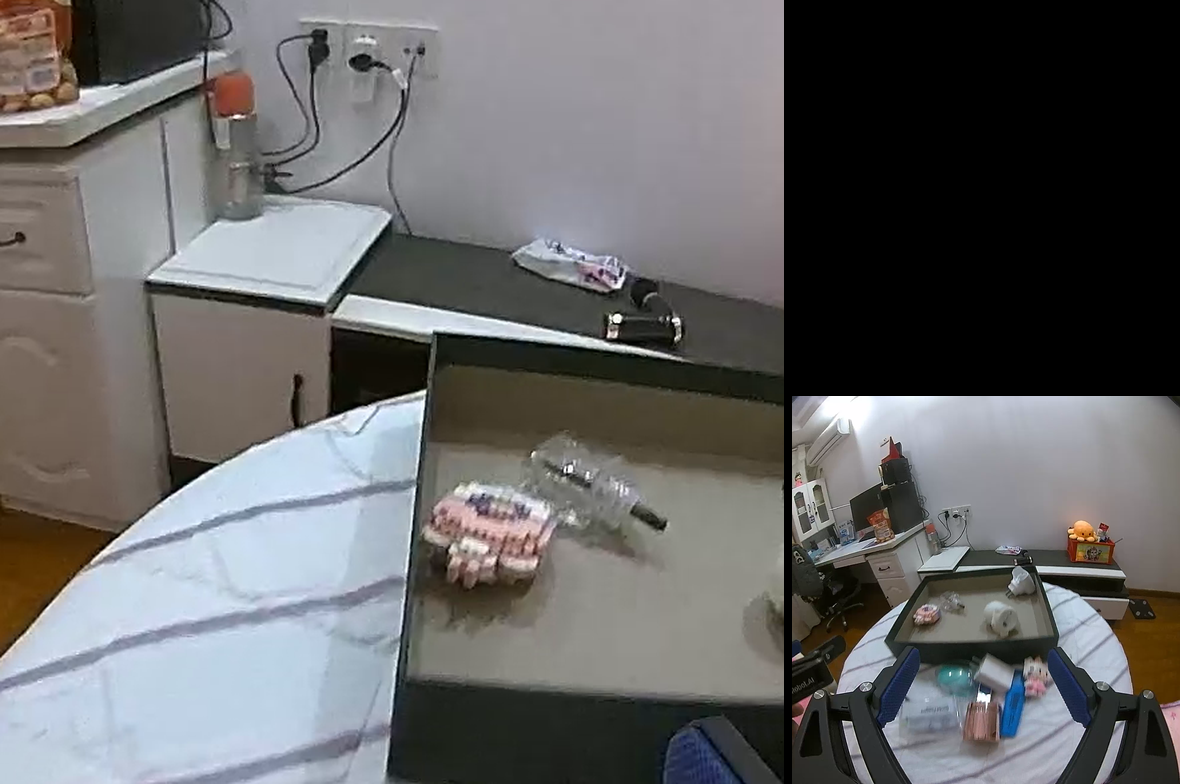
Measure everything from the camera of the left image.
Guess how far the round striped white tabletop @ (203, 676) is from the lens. About 294 mm.
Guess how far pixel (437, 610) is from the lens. About 330 mm.
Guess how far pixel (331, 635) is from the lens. About 318 mm.
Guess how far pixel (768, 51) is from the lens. About 1186 mm.
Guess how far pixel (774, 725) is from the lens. About 227 mm.
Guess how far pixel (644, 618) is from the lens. About 332 mm.
